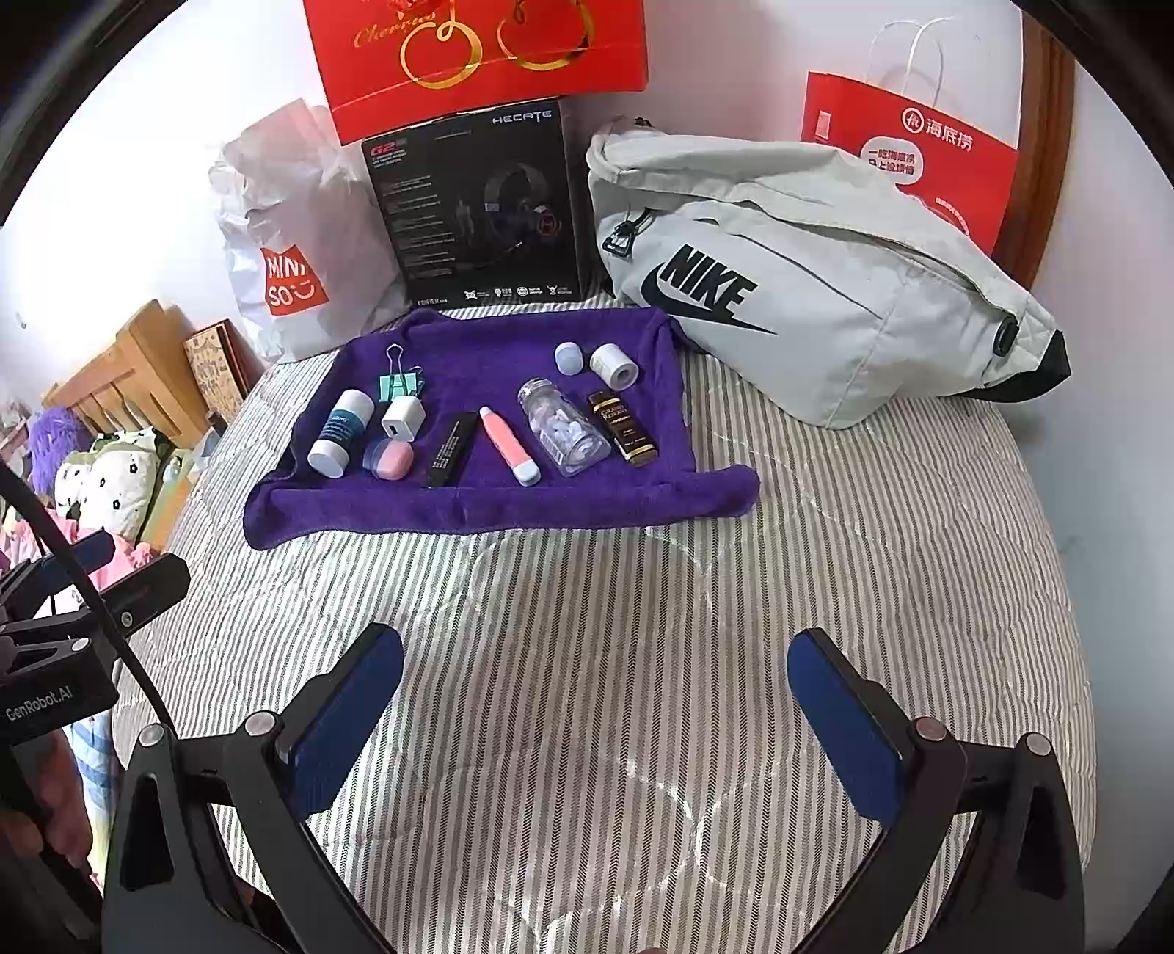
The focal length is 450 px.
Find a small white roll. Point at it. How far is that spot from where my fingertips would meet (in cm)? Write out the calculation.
Where the fingertips would meet: pixel (600, 623), depth ≈ 12.9 cm
Small white roll: pixel (613, 365), depth ≈ 35.0 cm
Ahead = object depth − fingertip depth = 35.0 − 12.9 = 22.1 cm
Right of the fingertips ≈ 1.2 cm
Down from the fingertips ≈ -14.3 cm
Total distance = √(ahead² + right² + down²) = √(22.1² + 1.2² + (-14.3)²) = 26.4 cm
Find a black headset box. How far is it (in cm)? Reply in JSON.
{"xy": [483, 197], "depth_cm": 36.7}
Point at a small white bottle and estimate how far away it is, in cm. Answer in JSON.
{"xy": [352, 412], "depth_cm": 34.6}
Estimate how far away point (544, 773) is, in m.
0.211
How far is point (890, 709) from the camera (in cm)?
6.8
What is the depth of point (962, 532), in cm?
27.0
